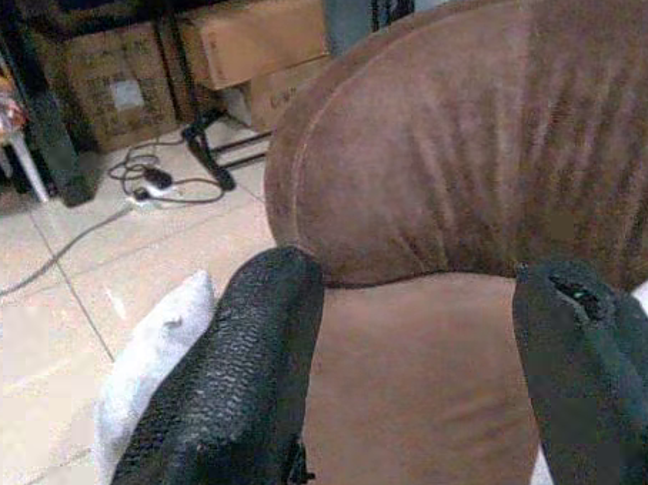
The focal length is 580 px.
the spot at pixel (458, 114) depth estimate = 68.5 centimetres.
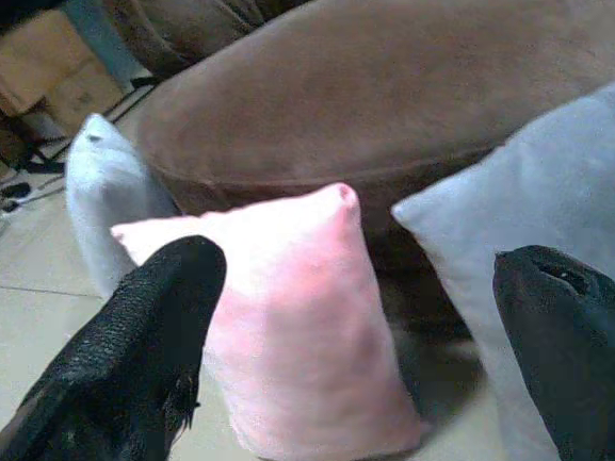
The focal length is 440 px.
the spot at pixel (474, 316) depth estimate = 35.1 centimetres.
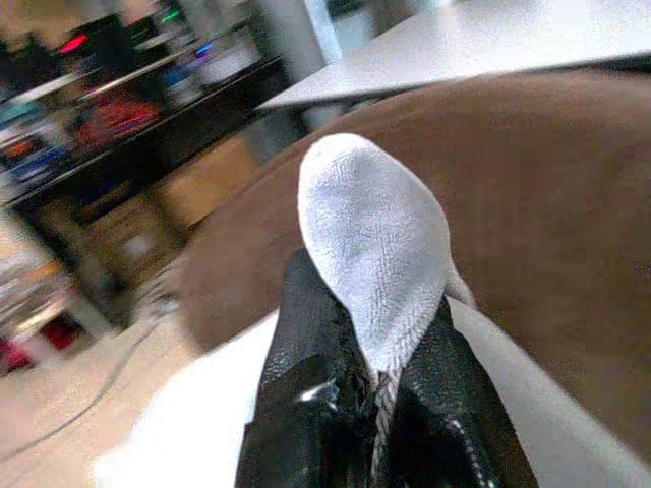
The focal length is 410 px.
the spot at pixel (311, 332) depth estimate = 6.3 centimetres.
